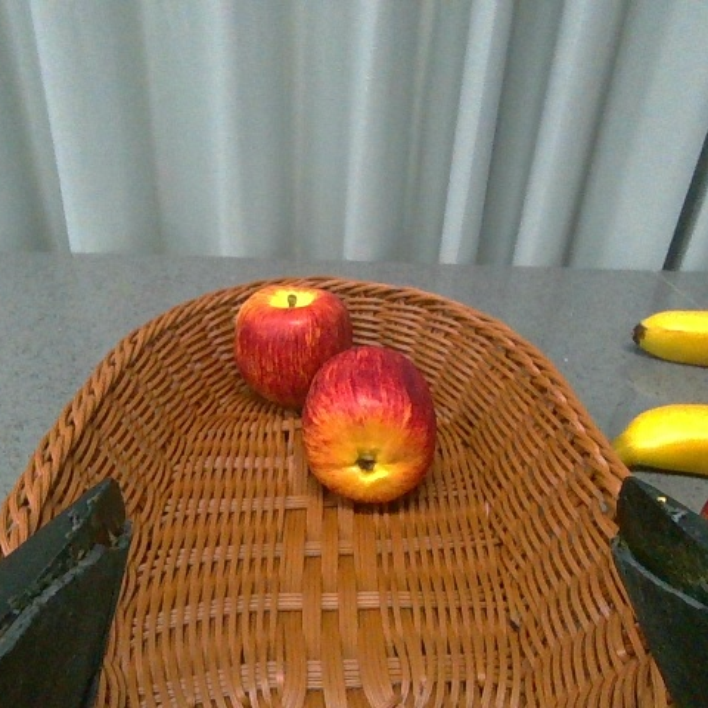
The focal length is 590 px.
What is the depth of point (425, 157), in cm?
59.8
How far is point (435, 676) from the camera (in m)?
0.22
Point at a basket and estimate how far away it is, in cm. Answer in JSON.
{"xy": [471, 590], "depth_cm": 24.8}
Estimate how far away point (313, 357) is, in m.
0.32
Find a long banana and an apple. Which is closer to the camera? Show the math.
Long banana: at (707, 338), depth ≈ 42.8 cm
Apple: at (369, 416), depth ≈ 26.1 cm
Compare the depths: 26.1 < 42.8
Closer: apple
